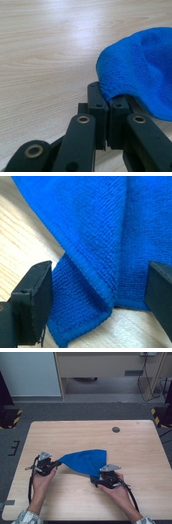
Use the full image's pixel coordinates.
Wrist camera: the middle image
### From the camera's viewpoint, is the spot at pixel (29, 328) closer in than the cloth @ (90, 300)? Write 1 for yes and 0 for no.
1

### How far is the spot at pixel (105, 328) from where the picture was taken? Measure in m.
0.101m

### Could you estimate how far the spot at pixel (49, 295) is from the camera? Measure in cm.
8.8cm

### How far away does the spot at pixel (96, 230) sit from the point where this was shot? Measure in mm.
92mm

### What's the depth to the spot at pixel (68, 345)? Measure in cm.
10.1cm

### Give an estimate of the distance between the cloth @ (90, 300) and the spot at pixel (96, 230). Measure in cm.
3.5cm

